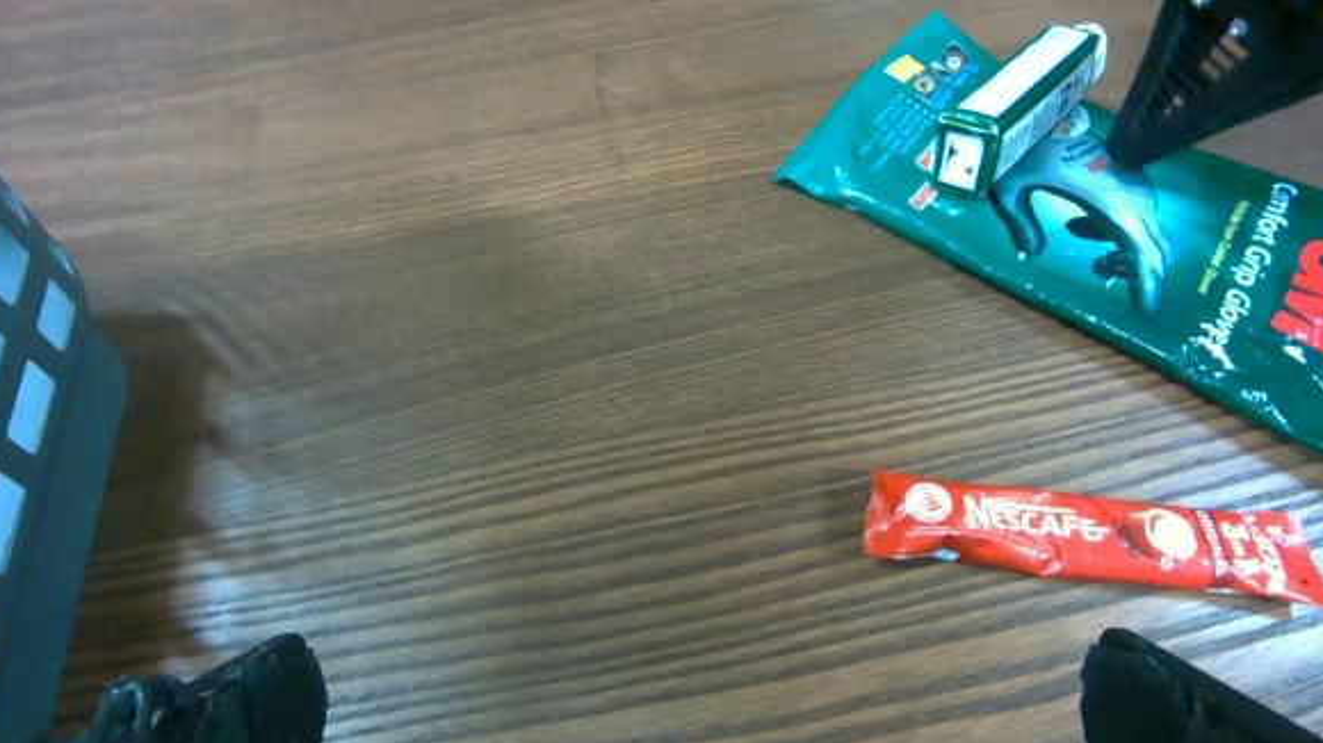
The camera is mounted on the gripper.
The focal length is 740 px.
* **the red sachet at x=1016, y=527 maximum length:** 150 mm
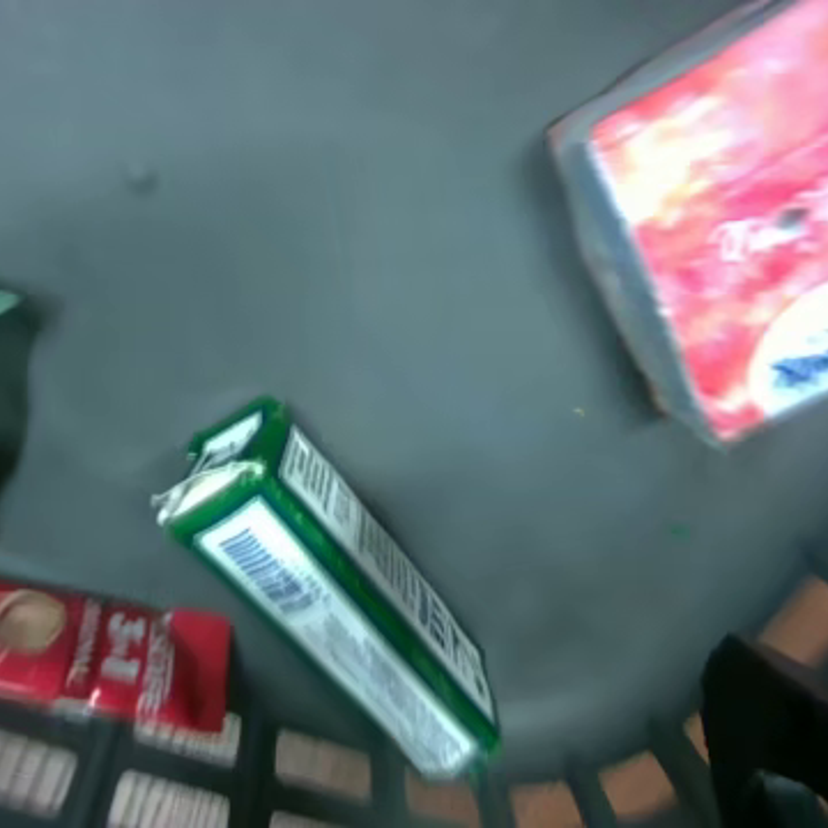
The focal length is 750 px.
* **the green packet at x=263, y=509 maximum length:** 96 mm
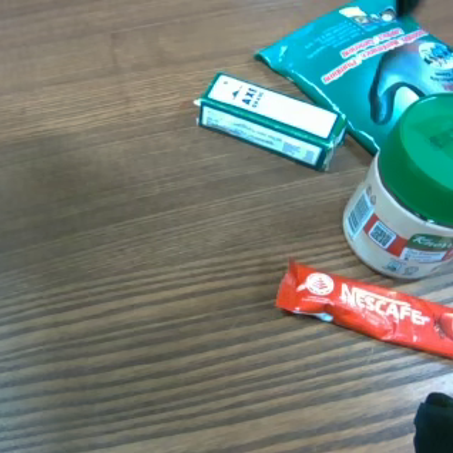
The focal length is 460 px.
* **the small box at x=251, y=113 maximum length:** 91 mm
